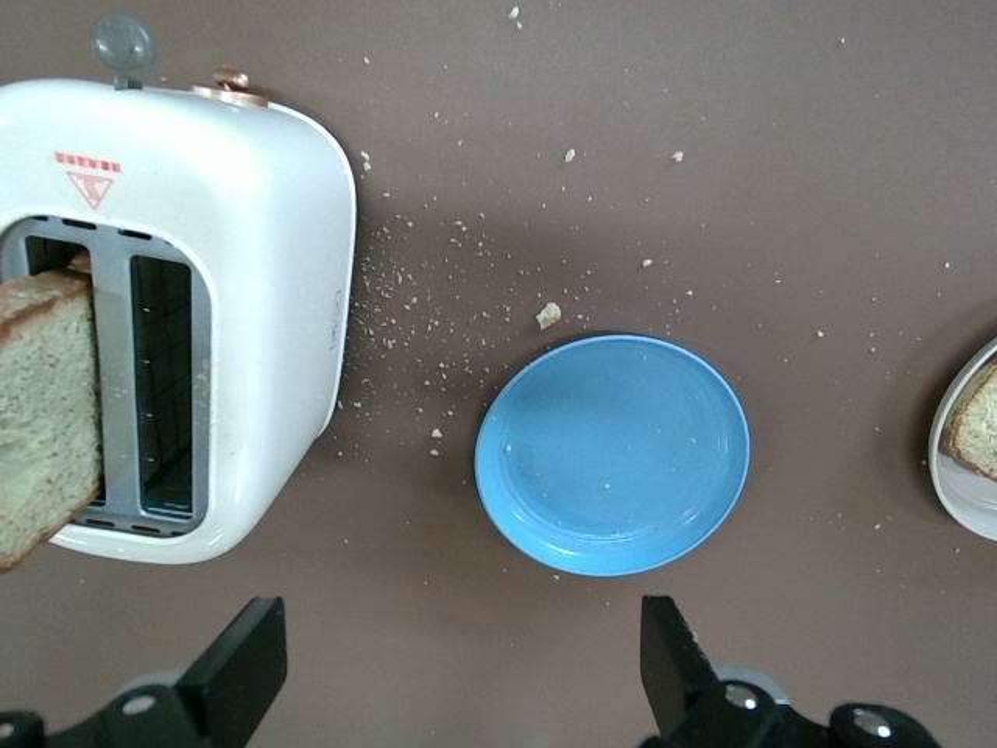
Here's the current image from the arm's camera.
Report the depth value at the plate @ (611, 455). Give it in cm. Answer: 45.3 cm
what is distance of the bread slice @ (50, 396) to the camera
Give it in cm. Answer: 24.4 cm
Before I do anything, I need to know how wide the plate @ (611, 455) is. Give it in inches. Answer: 7.7 in
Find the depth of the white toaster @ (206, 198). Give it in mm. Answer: 235 mm
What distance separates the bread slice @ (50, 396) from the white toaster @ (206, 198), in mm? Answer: 104 mm
